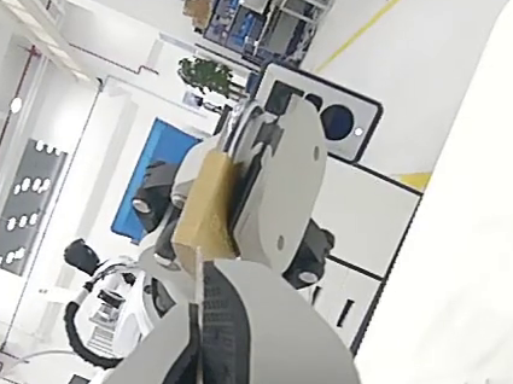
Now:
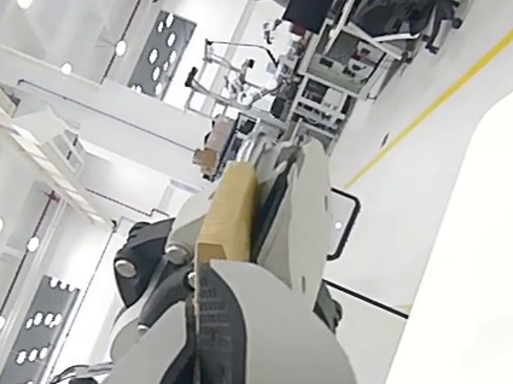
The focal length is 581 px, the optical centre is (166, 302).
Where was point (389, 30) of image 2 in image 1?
out of view
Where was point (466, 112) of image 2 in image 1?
out of view
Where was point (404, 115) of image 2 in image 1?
out of view
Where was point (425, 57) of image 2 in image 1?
out of view
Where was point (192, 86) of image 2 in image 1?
out of view
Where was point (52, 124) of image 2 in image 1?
out of view
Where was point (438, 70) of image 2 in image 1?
out of view
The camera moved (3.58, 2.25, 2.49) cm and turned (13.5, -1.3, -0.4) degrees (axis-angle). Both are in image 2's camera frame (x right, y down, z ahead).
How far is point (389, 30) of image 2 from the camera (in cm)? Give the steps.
In image 1: out of view, so can't triangulate
Depth by eye ≈ 424.1 cm
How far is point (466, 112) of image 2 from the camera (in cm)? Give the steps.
In image 1: out of view, so can't triangulate
Depth by eye ≈ 283.8 cm
